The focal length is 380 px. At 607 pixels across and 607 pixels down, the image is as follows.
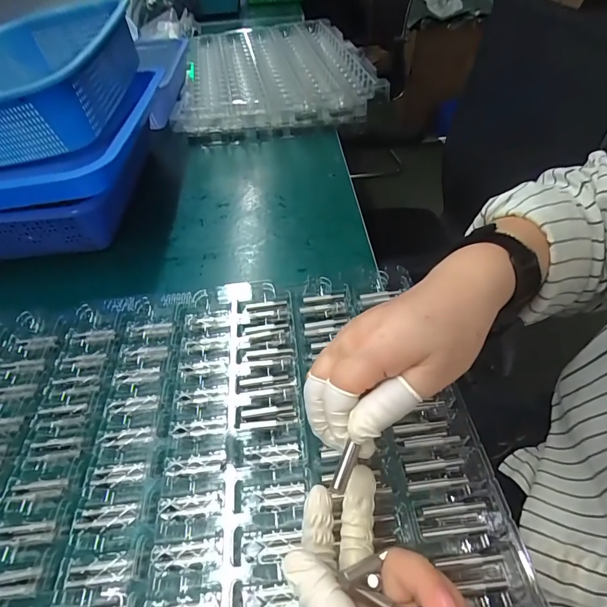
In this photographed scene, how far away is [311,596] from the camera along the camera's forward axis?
170mm

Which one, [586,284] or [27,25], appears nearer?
[586,284]

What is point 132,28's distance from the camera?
1.248m

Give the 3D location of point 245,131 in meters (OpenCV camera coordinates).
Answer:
(-0.103, -0.305, 0.683)

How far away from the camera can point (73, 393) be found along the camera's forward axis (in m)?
0.346

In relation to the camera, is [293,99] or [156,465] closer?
[156,465]

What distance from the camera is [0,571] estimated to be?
25.4 cm

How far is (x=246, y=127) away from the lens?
675 millimetres

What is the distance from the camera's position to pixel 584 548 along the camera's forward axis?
0.967 ft

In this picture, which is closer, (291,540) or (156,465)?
(291,540)

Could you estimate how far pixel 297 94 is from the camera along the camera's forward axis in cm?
70.2

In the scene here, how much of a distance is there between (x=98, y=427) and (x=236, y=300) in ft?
0.551

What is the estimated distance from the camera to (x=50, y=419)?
1.084 ft

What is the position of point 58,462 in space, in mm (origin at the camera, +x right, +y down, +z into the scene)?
(-194, 126, 303)

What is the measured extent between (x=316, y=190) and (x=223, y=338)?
298 millimetres

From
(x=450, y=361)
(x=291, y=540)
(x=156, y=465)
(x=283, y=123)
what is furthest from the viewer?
(x=283, y=123)

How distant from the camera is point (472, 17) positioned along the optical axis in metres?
2.061

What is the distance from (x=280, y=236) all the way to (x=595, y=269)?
0.338 m

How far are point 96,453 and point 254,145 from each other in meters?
0.567

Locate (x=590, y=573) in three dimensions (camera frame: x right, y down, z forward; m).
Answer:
(0.209, 0.197, 0.276)

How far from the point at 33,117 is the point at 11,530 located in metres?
0.416

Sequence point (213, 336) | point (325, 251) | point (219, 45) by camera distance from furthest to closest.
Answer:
1. point (219, 45)
2. point (325, 251)
3. point (213, 336)

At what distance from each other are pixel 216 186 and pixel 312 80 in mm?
324
